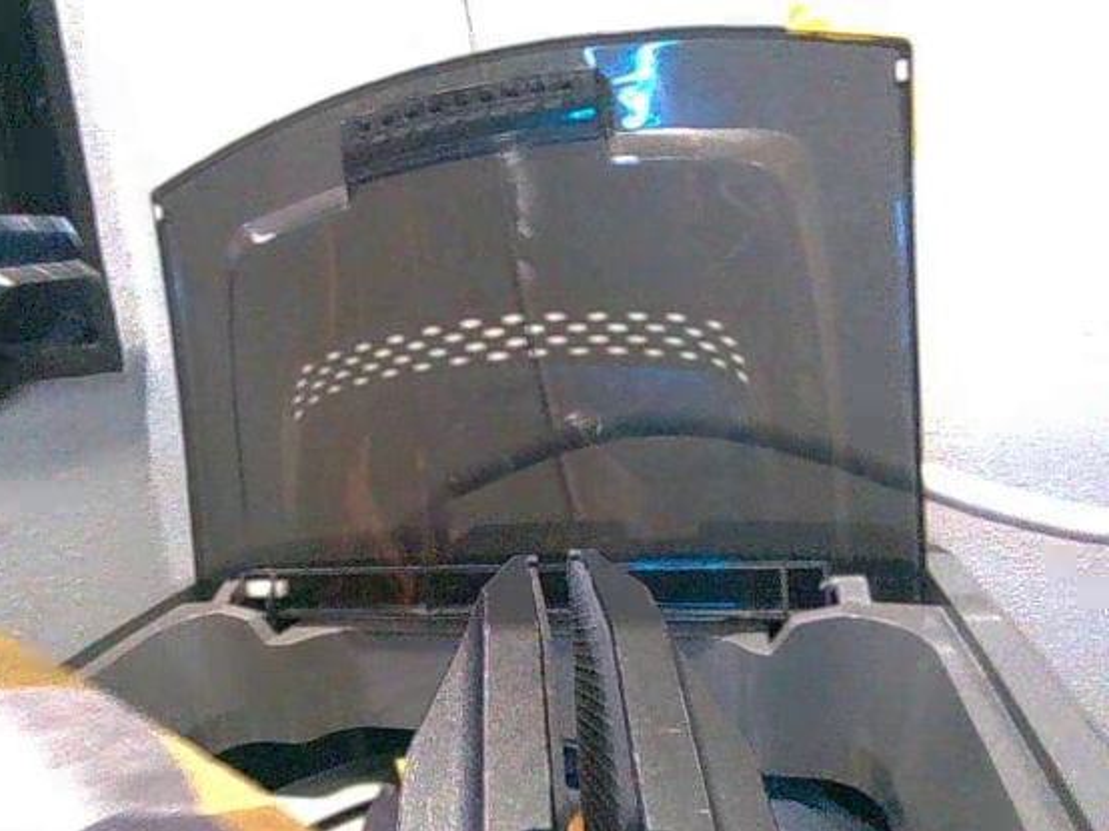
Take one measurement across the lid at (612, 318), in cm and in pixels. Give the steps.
Real size ~ 41.3 cm
Edge pixels: (174, 331), (911, 310)
Size in the image = sqrt((911 - 174)**2 + (331 - 310)**2) = 737 px
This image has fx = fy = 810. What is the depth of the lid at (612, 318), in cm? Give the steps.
Distance = focal length * real size / size in the image = 810 * 41.3 / 737 = 45.4 cm
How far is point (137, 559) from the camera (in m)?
0.685
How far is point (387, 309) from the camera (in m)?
0.466
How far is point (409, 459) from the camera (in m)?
0.485
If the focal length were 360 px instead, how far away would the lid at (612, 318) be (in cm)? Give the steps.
Distance = focal length * real size / size in the image = 360 * 41.3 / 737 = 20.2 cm
